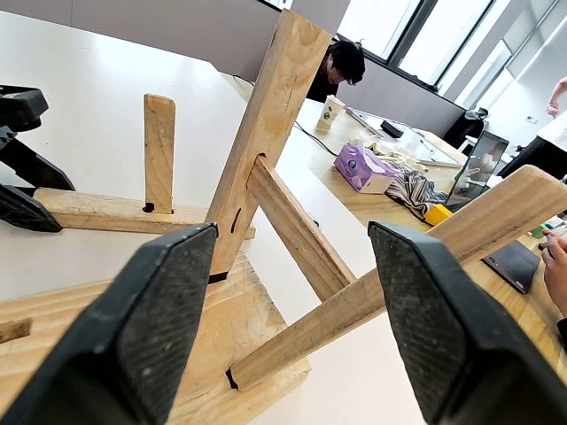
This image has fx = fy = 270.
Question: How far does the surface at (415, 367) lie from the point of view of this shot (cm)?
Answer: 6.9 centimeters

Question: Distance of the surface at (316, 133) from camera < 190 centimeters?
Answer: yes

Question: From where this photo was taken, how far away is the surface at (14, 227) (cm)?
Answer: 24.0 centimeters

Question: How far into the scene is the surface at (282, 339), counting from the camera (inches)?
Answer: 6.6 inches

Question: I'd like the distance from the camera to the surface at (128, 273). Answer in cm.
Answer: 6.2 centimeters

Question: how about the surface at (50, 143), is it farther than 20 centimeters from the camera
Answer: yes

